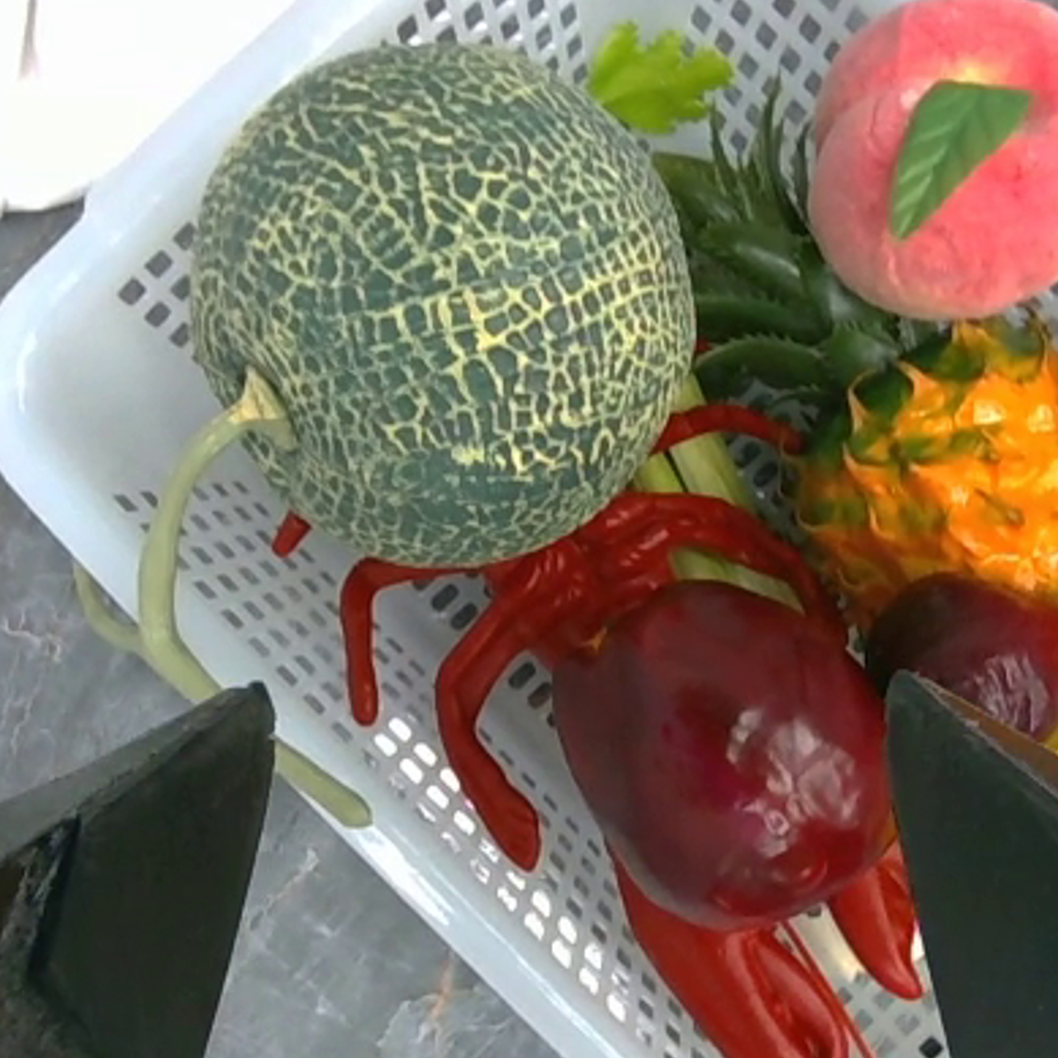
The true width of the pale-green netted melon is 108 mm.
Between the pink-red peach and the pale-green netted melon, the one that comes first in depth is the pale-green netted melon.
